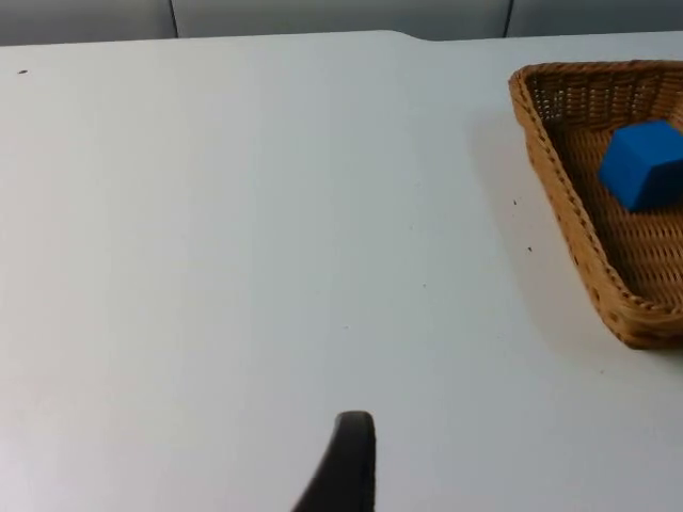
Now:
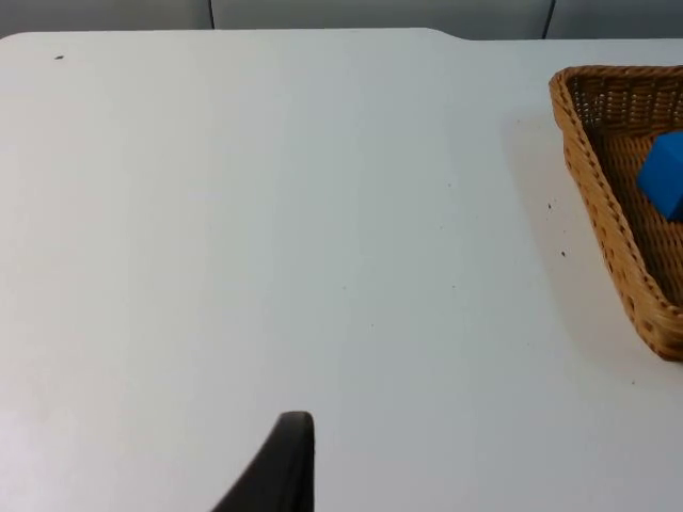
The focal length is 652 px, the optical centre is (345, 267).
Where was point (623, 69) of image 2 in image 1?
[581, 66]
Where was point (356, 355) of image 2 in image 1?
[330, 359]
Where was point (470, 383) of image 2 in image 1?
[443, 381]
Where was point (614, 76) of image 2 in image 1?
[571, 72]
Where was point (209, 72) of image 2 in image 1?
[172, 82]
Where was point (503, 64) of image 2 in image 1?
[464, 64]
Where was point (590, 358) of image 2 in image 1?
[559, 351]
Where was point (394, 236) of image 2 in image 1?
[363, 239]
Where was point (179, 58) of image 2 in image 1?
[142, 69]
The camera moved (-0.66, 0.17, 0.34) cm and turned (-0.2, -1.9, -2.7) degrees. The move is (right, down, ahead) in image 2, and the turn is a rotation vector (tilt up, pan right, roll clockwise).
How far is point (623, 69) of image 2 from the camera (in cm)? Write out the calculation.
In image 1: (581, 66)
Lens distortion: small
Corrected for the turn = (581, 66) rotated by (0.2, 1.9, 2.7) degrees = (615, 73)
Shift in x = 615 - 623 = -8 px, too small to triangulate
Depth by eye ≈ 59.1 cm
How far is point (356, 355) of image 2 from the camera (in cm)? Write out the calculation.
In image 1: (330, 359)
Lens distortion: small
Corrected for the turn = (330, 359) rotated by (0.2, 1.9, 2.7) degrees = (347, 356)
Shift in x = 347 - 356 = -9 px, too small to triangulate
Depth by eye ≈ 46.1 cm
